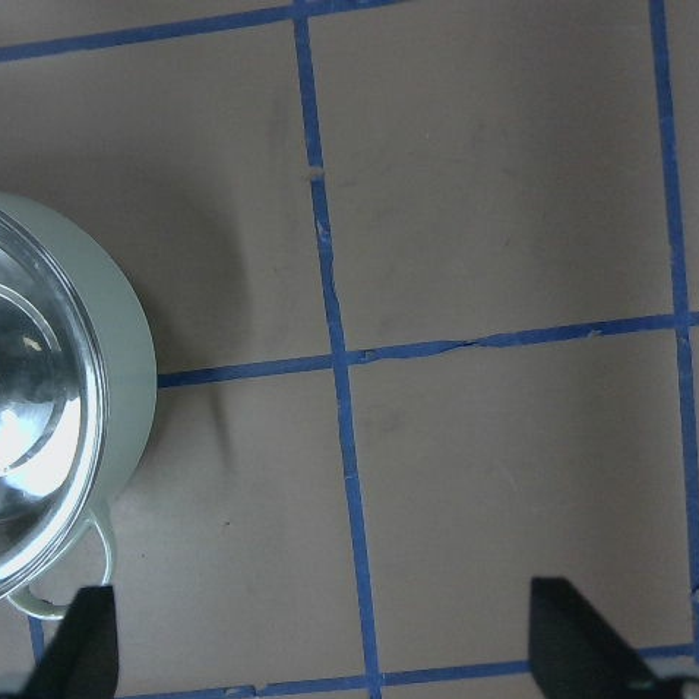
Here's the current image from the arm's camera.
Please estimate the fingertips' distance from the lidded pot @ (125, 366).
Approximately 26.1 cm
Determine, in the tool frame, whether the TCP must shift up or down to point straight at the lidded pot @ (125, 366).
Up
